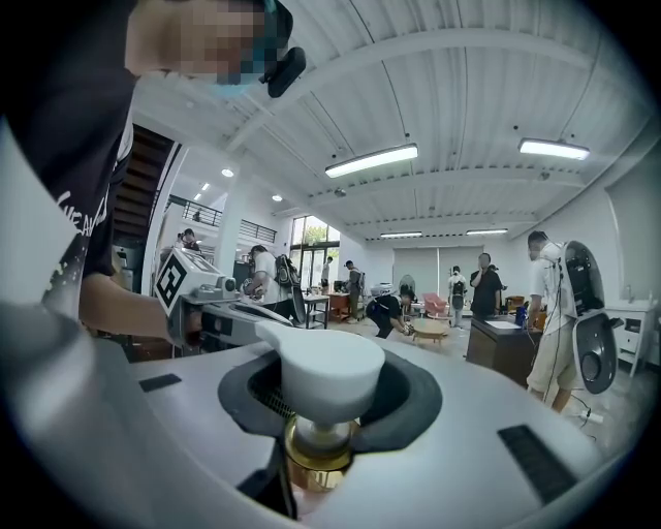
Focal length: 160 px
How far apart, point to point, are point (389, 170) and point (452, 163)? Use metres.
1.011
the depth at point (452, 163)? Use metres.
1.783
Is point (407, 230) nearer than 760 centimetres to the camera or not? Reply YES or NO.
YES
